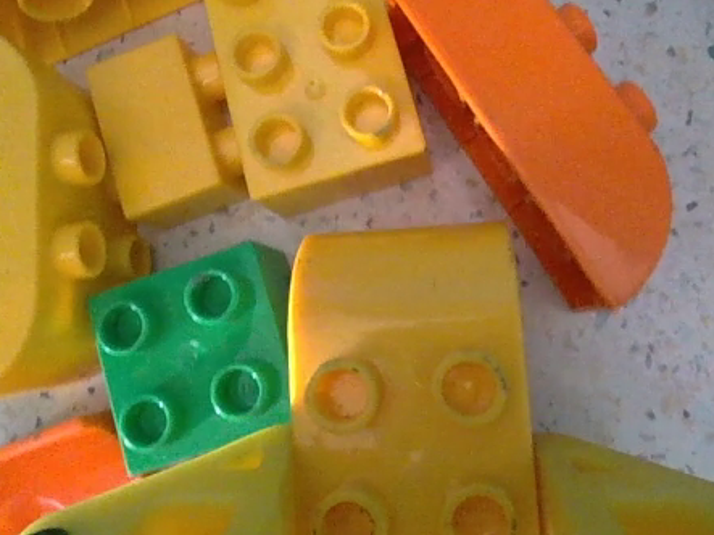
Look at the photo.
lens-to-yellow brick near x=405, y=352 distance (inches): 3.2
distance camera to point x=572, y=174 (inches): 3.5
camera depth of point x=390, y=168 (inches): 4.4
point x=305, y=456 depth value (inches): 3.3
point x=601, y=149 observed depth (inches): 3.5
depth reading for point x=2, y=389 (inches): 4.1
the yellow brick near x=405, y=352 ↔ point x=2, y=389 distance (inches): 2.6
